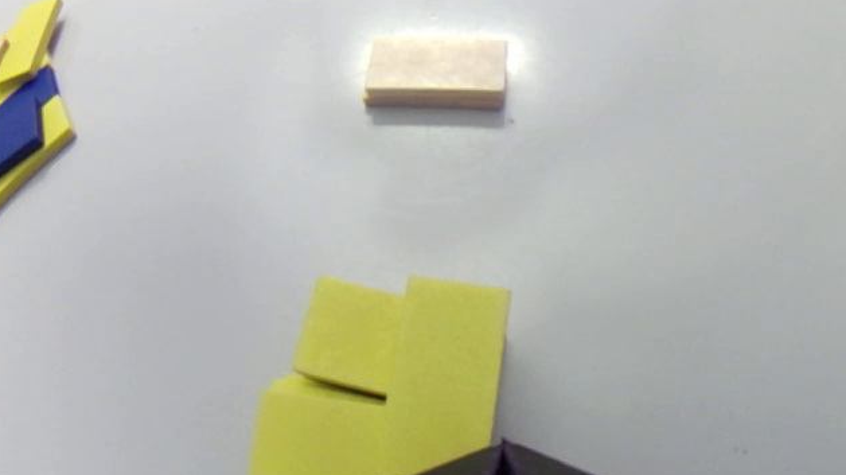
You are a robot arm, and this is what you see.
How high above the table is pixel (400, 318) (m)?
Approximately 0.023 meters.
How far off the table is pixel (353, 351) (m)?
Approximately 0.022 meters.
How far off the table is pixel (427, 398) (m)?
Approximately 0.025 meters.
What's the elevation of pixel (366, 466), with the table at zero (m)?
Approximately 0.024 meters.
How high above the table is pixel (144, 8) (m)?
Approximately 0.000 meters.
